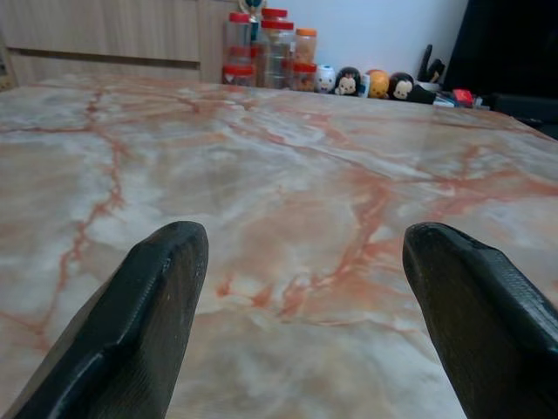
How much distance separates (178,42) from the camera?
0.94 m

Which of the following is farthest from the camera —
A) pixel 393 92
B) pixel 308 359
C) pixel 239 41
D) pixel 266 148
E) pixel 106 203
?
pixel 393 92

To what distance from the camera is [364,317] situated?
7.80 inches

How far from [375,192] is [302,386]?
0.22 m

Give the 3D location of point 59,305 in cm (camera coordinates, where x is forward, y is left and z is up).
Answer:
(19.0, 11.9, -5.2)

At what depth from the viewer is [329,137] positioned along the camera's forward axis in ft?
1.56

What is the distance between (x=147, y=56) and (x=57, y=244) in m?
0.88

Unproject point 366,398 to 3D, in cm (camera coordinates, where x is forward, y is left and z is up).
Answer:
(15.6, -3.9, -8.4)

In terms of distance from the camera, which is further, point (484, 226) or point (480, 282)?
point (484, 226)

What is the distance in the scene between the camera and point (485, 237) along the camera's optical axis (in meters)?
0.28

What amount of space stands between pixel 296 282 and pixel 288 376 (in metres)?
0.07

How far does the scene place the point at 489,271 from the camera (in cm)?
6.8

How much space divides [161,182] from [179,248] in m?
0.26

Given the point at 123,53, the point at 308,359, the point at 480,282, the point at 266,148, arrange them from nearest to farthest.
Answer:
the point at 480,282 → the point at 308,359 → the point at 266,148 → the point at 123,53

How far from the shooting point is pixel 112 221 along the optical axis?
0.26 meters

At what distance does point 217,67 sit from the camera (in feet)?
3.67

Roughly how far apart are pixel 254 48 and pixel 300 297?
1199mm

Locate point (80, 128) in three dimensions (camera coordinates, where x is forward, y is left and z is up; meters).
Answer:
(0.433, 0.245, 0.101)

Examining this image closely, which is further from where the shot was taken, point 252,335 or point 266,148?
point 266,148

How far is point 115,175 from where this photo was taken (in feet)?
1.08

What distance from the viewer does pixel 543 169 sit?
0.43m

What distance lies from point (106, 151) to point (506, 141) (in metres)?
0.56

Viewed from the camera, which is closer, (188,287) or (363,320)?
(188,287)
